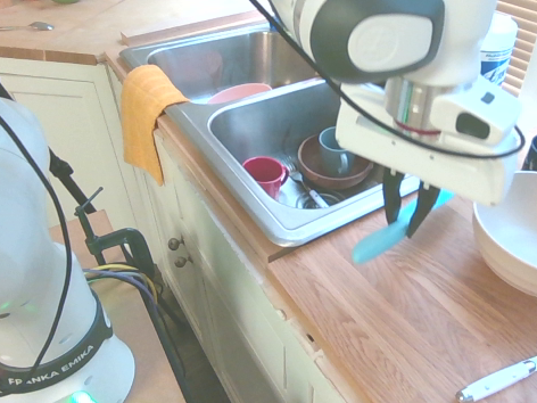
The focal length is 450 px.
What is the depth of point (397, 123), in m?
0.461
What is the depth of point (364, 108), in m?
0.491
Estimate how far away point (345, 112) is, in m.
0.511
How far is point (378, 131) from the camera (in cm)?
49.4
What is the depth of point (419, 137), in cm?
46.7
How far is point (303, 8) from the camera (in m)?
0.363
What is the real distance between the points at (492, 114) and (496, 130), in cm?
1.7
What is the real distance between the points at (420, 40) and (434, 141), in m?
0.136
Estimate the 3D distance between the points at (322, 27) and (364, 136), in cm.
19.2
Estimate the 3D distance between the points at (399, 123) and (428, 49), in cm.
11.1
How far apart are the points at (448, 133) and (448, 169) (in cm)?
4.7
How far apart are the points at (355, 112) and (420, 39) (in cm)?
15.9
